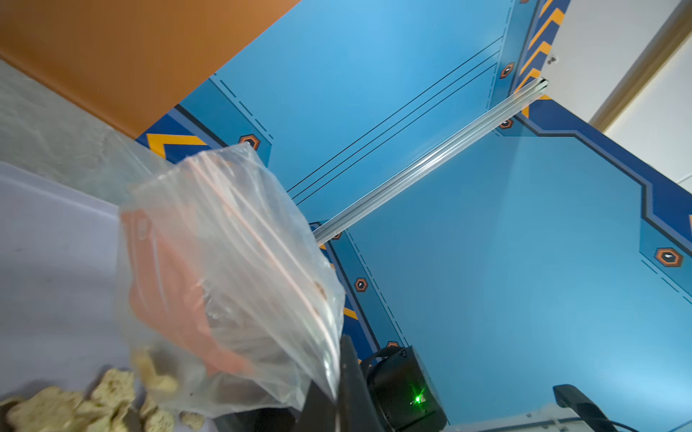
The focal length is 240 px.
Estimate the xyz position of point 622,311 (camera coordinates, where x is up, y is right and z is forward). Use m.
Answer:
(-0.219, 0.663, 0.566)

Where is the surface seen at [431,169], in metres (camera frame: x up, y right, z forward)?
(0.138, 0.326, 0.848)

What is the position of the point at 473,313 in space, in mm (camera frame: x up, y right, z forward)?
(-261, 370, 665)

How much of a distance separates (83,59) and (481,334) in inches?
36.16

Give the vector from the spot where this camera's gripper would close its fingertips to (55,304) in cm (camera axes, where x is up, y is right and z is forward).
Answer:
(-1.9, -22.4, 9.6)

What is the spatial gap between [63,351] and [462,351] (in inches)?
29.48

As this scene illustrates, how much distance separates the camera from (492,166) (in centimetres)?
79.0

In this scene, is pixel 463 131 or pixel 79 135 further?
pixel 463 131

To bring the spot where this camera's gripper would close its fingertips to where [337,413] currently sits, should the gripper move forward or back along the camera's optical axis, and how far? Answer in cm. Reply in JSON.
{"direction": "back", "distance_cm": 2.7}

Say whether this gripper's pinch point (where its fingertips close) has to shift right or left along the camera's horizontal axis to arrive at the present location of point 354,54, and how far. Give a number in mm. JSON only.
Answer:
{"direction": "right", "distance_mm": 30}

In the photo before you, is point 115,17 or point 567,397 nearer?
point 567,397

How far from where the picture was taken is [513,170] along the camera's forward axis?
76.5cm

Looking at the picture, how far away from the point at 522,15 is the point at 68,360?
93.7 centimetres

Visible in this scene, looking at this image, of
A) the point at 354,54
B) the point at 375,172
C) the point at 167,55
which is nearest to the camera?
the point at 167,55

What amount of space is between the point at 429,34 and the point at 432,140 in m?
0.346

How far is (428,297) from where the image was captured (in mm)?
717

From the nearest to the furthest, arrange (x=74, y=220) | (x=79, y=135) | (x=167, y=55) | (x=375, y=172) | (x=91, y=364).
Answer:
(x=91, y=364)
(x=74, y=220)
(x=79, y=135)
(x=167, y=55)
(x=375, y=172)

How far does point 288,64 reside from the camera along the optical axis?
1.390 ft

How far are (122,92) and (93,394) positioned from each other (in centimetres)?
36.0

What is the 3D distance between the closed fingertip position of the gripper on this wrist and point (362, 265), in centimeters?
73.9

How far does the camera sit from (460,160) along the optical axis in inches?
32.85

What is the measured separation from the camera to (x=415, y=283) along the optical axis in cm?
74.3

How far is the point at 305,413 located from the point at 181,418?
250 mm

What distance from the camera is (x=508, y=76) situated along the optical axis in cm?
73.6

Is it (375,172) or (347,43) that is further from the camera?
(375,172)

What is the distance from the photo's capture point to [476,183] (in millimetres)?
788

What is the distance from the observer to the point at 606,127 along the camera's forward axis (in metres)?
1.808
